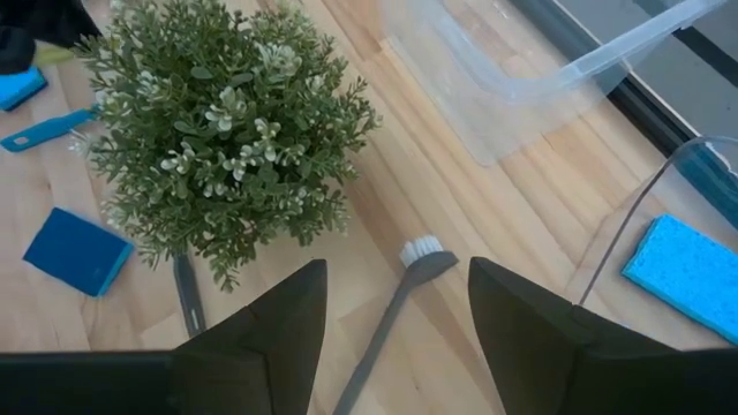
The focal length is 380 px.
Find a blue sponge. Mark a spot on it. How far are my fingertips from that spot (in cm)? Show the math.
Where the fingertips would meet: pixel (402, 273), depth ≈ 10.9 cm
Blue sponge: pixel (683, 265), depth ≈ 30.1 cm
Forward = object depth − fingertip depth = 30.1 − 10.9 = 19.2 cm
Right of the fingertips ≈ 24.7 cm
Down from the fingertips ≈ 2.7 cm
Total distance = √(forward² + right² + down²) = √(19.2² + 24.7² + 2.7²) = 31.4 cm
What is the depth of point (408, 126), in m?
0.395
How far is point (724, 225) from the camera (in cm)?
32.3
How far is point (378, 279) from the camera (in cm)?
34.9
